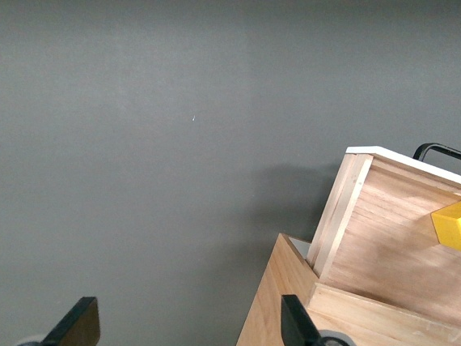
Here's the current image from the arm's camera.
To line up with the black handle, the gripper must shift right.
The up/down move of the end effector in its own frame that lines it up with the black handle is 10 cm up.
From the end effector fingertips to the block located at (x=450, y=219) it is 40 cm.
